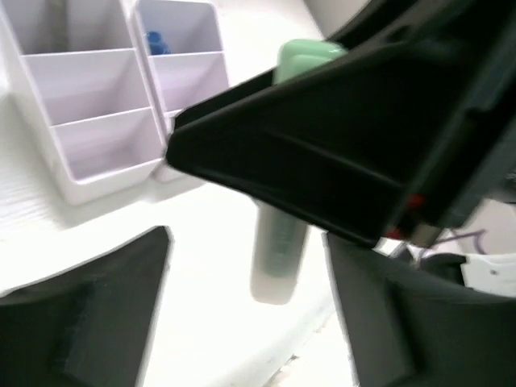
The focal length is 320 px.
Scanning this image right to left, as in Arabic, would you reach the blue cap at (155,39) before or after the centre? after
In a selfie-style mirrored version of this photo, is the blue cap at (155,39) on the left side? no
